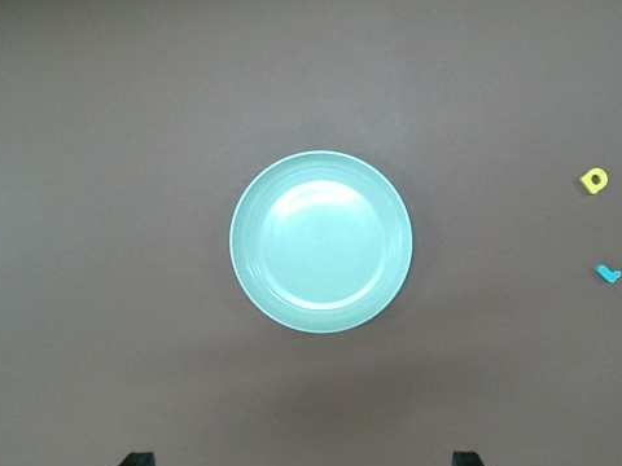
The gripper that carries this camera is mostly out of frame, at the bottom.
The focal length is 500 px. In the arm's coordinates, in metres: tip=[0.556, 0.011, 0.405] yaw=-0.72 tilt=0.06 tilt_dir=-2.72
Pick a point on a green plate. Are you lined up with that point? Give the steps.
Green plate: at (322, 244)
Going straight down, the gripper lands at: (336, 279)
Offset right in the picture ≈ -0.015 m
Offset up in the picture ≈ 0.040 m
Picture right, in the arm's axes = (cos(yaw), sin(yaw)) = (cos(-0.72), sin(-0.72)) = (0.752, -0.659)
Picture up, in the arm's axes = (-sin(yaw), cos(yaw)) = (0.659, 0.752)
Move = offset right × picture right + offset up × picture up = -0.015 × (0.752, -0.659) + 0.040 × (0.659, 0.752) = (0.015, 0.040) m
Goal = tip + move = (0.556, 0.011) + (0.015, 0.040) = (0.571, 0.051) m
Length of the move = √(0.015² + 0.040²) = 0.043 m
Lined up (within 0.02 m)? 0.043 ≥ 0.02, so no
